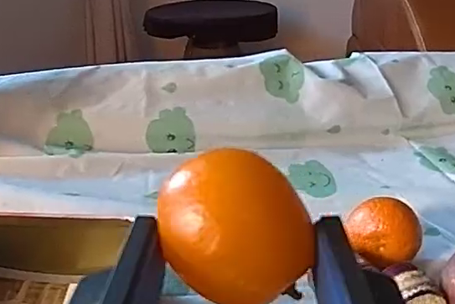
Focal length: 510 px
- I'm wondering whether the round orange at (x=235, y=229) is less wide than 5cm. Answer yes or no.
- yes
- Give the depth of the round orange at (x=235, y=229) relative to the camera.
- 10.4cm from the camera.
